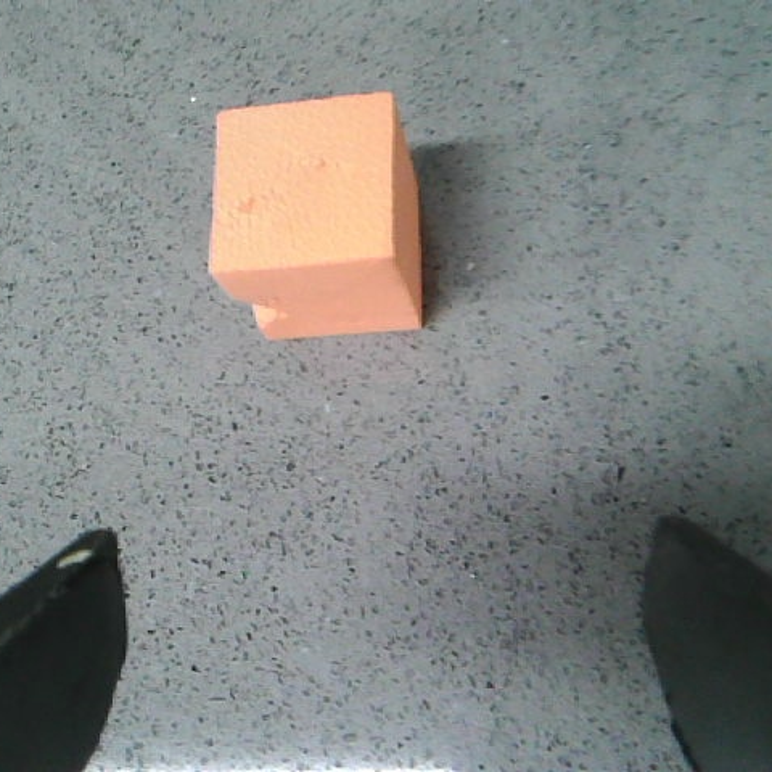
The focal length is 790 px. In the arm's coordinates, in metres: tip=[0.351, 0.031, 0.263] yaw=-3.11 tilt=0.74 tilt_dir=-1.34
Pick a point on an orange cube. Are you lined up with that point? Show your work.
Orange cube: at (314, 245)
Where the gripper would land if lowered vertically: (489, 630)
Error right in the picture ≈ -0.042 m
Error up in the picture ≈ 0.110 m
Picture right, in the arm's axes = (cos(yaw), sin(yaw)) = (cos(-3.11), sin(-3.11)) = (-1.000, -0.032)
Picture up, in the arm's axes = (-sin(yaw), cos(yaw)) = (0.032, -1.000)
Move = error right × picture right + error up × picture up = -0.042 × (-1.000, -0.032) + 0.110 × (0.032, -1.000) = (0.046, -0.109) m
Goal = tip + move = (0.351, 0.031) + (0.046, -0.109) = (0.397, -0.078) m
Length of the move = √(0.046² + (-0.109)²) = 0.118 m
Lined up (within 0.02 m)? 0.118 ≥ 0.02, so no
